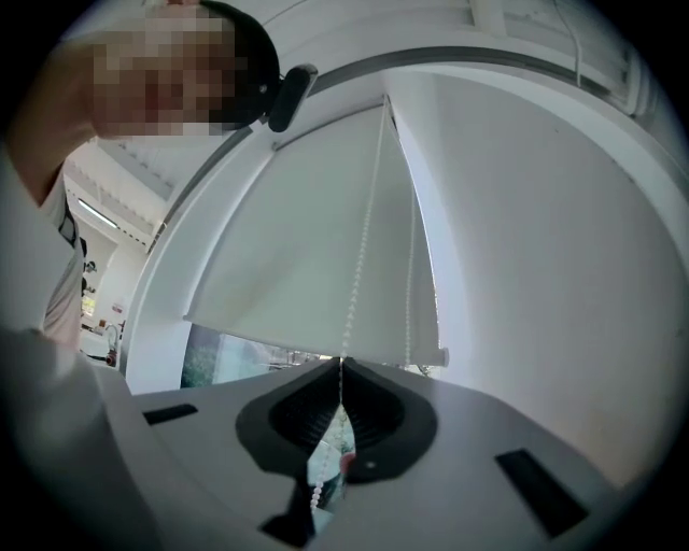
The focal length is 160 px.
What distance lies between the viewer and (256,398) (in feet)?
0.181

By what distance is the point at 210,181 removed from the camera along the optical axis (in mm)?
505

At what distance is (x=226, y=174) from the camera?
0.559 m

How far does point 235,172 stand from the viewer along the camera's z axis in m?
0.591
